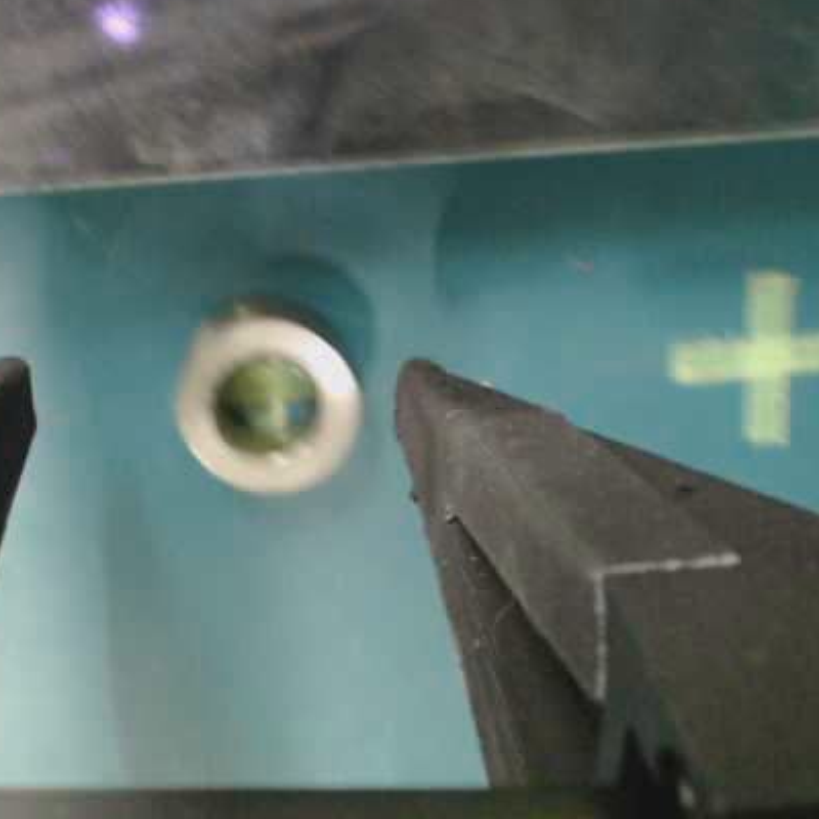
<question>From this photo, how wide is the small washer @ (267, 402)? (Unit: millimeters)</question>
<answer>approximately 26 millimeters</answer>
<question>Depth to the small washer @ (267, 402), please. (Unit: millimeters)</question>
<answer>approximately 191 millimeters</answer>
